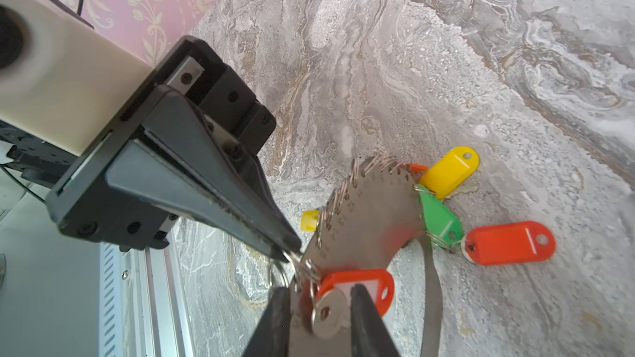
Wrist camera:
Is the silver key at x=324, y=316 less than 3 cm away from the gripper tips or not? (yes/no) Yes
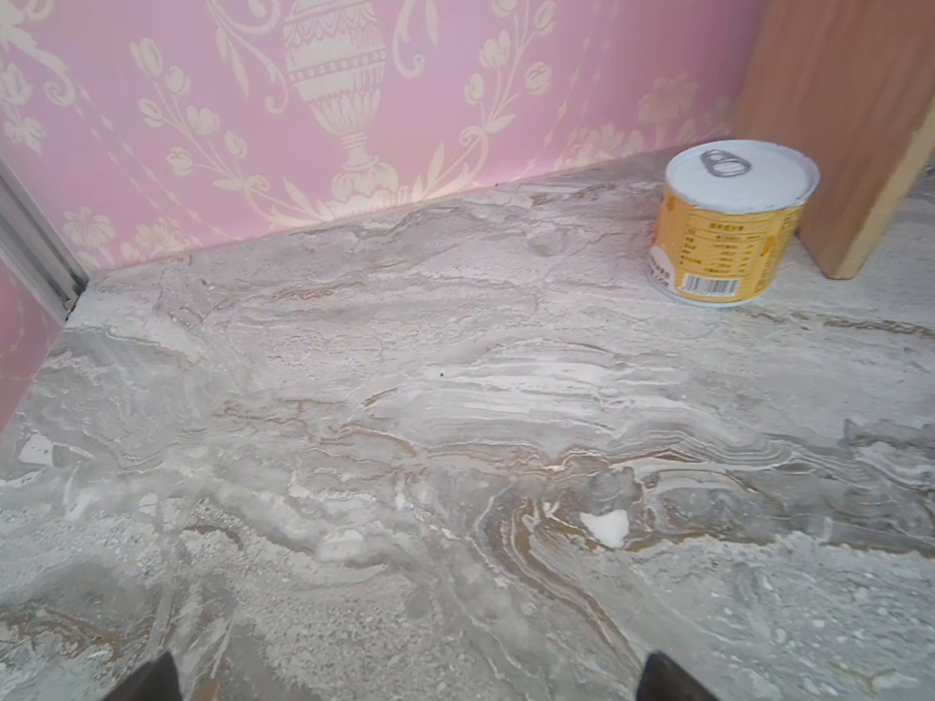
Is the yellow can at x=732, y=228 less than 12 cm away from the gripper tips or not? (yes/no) No
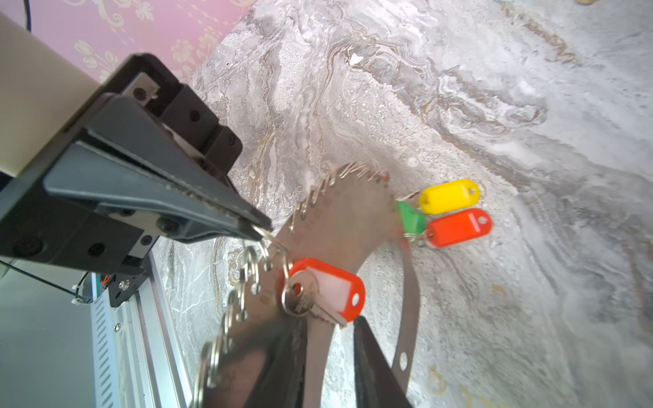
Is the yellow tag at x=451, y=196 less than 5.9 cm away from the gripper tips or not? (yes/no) No
